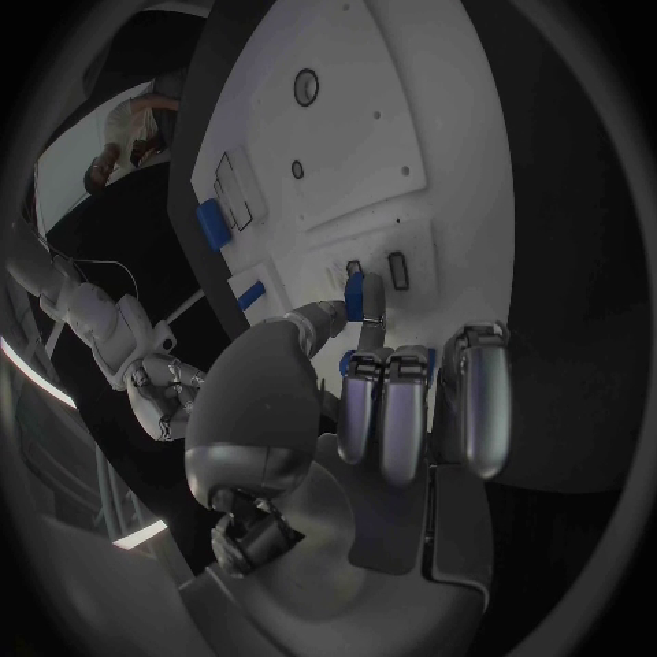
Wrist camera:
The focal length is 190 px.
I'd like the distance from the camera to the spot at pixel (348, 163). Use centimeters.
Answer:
10 cm
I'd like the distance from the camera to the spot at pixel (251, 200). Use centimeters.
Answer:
16 cm
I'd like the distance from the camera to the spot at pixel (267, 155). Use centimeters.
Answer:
13 cm
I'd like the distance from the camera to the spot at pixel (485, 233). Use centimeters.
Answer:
8 cm
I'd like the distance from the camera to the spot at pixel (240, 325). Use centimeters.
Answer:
42 cm
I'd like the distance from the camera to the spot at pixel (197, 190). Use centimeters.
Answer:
22 cm
